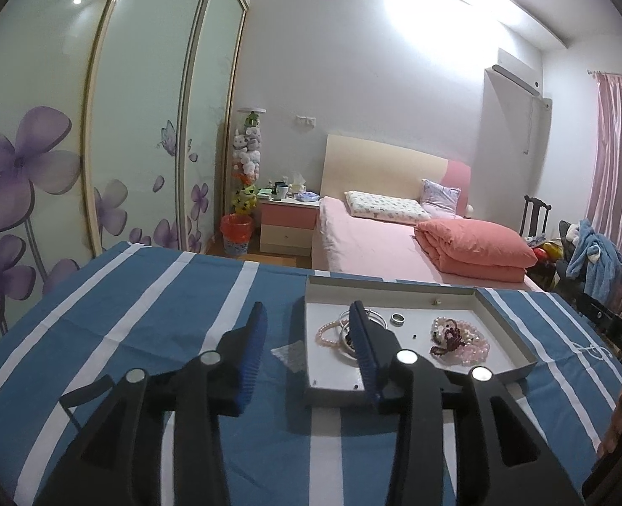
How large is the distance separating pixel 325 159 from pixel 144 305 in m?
2.065

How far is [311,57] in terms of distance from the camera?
181.0 cm

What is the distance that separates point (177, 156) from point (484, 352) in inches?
63.91

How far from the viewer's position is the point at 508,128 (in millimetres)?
2005

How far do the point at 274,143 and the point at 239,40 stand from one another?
1086 millimetres

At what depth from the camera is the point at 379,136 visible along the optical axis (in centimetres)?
211.8

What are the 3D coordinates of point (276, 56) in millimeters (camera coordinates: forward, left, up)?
(1796, 304, 1738)

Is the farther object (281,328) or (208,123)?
(208,123)

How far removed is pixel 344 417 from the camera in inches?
8.46

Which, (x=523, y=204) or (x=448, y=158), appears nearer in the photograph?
(x=448, y=158)

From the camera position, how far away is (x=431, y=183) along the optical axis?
2119 millimetres

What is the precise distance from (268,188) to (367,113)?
3.727ft

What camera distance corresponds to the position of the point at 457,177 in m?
2.168

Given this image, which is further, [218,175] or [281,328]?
[218,175]

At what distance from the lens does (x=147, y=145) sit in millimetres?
980

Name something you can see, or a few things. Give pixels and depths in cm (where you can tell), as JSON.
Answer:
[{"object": "small clear plastic bag", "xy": [290, 352]}, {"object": "white shallow tray", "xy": [505, 334], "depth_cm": 31.8}, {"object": "pink strand", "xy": [334, 329]}, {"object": "small stud", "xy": [435, 302], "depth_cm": 41.1}, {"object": "ring", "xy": [398, 318]}, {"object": "cloth", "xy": [141, 308], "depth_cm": 30.3}]

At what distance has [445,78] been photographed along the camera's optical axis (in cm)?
184.7

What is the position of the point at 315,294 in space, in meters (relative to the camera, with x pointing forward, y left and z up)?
(0.394, -0.006, -0.064)
